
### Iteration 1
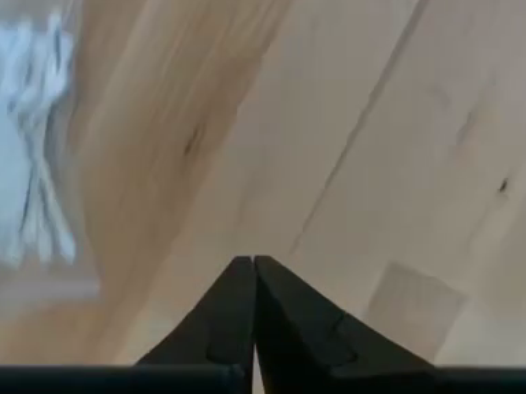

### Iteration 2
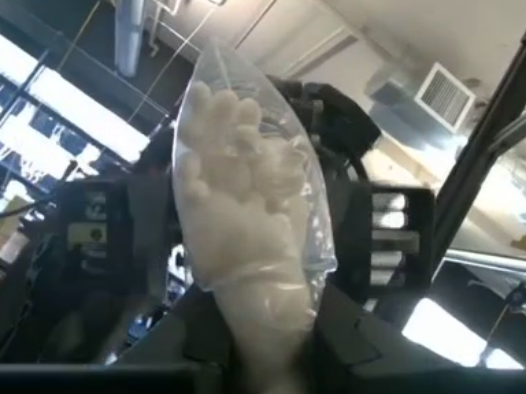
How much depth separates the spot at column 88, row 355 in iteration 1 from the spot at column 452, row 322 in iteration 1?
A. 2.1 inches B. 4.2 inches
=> A.
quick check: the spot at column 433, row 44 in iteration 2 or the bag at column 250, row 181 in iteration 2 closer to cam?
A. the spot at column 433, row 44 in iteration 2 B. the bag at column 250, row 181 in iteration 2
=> B.
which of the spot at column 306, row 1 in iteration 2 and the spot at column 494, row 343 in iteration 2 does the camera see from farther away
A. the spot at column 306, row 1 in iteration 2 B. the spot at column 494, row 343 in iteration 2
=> B.
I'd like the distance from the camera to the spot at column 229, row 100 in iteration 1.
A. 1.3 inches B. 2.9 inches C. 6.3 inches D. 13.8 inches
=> C.
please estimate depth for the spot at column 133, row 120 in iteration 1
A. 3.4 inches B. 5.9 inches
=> B.
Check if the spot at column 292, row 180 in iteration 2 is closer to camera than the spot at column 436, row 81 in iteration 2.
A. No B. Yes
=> B.
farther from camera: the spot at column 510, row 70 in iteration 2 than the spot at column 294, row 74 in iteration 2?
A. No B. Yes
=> A.
